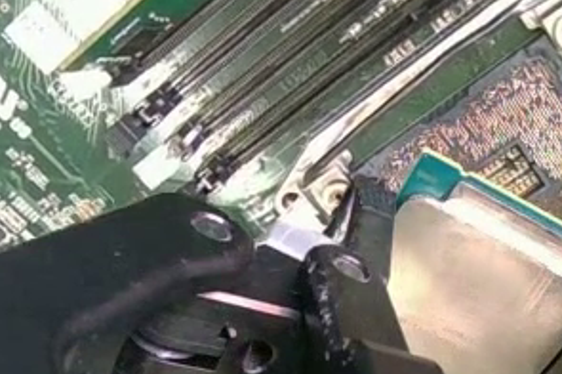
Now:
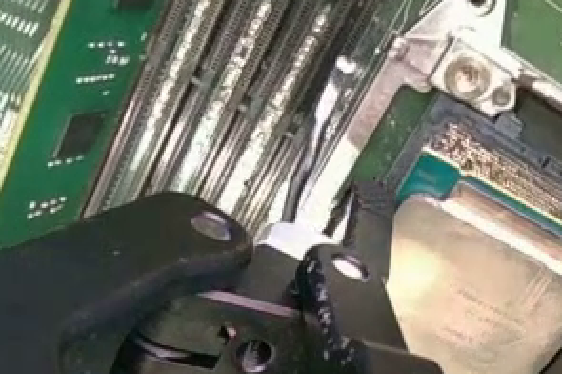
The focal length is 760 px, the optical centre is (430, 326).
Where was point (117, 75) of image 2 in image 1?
out of view
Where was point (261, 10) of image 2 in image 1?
out of view
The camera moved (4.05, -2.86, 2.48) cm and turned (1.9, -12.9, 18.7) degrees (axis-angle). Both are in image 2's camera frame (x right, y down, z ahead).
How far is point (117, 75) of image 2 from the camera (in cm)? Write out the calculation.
In image 1: out of view, so can't triangulate
Estimated depth ≈ 13.7 cm
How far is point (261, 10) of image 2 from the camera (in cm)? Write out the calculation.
In image 1: out of view, so can't triangulate
Estimated depth ≈ 14.1 cm
